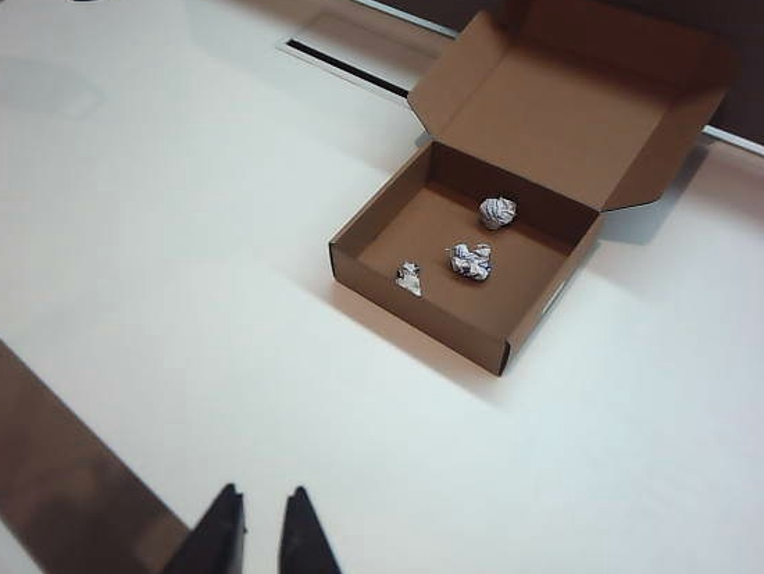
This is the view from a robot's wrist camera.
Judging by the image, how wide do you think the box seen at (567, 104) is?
about 0.245 metres

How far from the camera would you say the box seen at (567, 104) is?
about 0.702 metres

